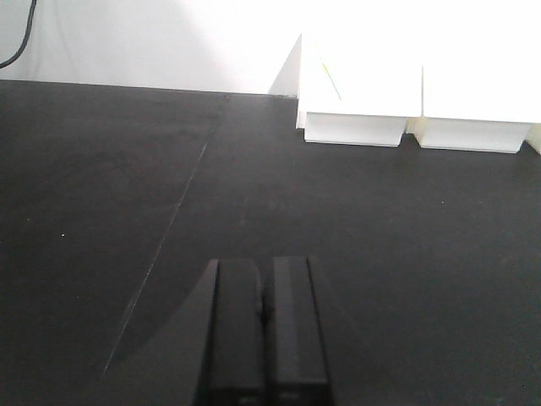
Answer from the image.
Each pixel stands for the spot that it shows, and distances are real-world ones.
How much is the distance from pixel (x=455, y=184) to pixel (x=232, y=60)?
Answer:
437 millimeters
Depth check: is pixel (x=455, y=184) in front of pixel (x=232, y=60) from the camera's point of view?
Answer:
Yes
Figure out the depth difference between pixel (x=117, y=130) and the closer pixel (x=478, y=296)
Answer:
261 millimeters
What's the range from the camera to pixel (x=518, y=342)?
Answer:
305 millimeters
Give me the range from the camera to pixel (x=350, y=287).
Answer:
345 millimeters
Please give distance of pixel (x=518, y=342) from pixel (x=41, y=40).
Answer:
822 millimeters
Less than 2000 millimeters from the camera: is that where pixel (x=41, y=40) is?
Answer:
Yes
